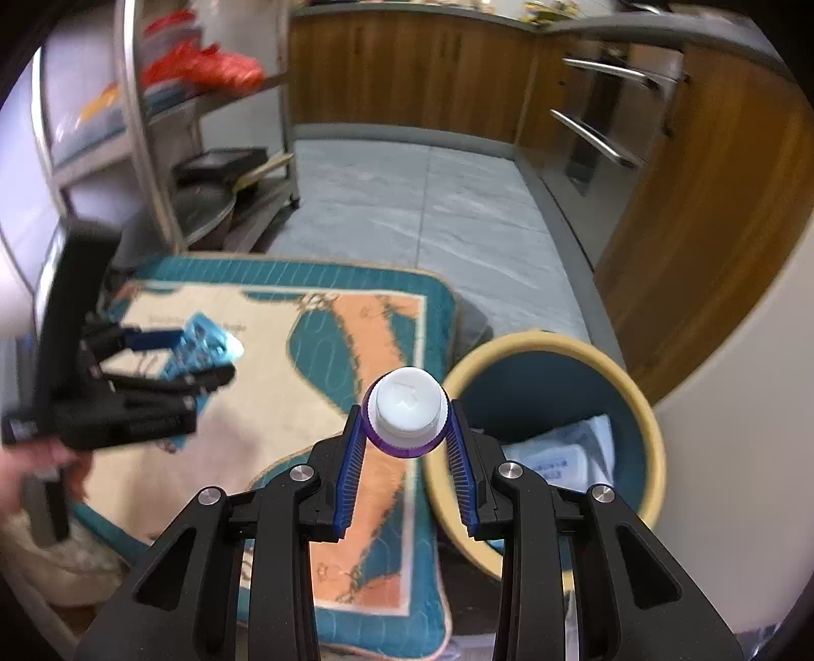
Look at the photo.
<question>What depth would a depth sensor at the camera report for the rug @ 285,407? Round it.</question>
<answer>The camera is 11 inches from the rug @ 285,407.</answer>
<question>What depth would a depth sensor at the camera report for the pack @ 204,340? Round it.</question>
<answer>The camera is 8 inches from the pack @ 204,340.</answer>
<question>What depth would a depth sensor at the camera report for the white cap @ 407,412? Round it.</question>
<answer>The camera is 4 inches from the white cap @ 407,412.</answer>
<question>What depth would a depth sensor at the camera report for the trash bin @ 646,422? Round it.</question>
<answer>The camera is 10 inches from the trash bin @ 646,422.</answer>
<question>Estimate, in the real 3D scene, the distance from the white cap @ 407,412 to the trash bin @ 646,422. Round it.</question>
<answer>Just about 12 inches.</answer>
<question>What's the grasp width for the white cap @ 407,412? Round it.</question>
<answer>roughly 1 inch</answer>
